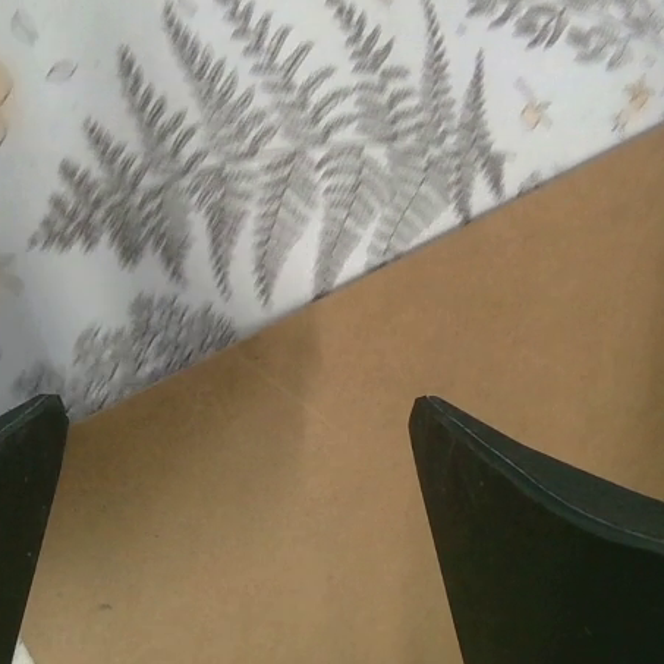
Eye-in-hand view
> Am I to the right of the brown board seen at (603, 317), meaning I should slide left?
no
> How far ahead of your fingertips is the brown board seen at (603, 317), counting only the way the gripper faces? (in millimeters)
That'd be 76 mm.
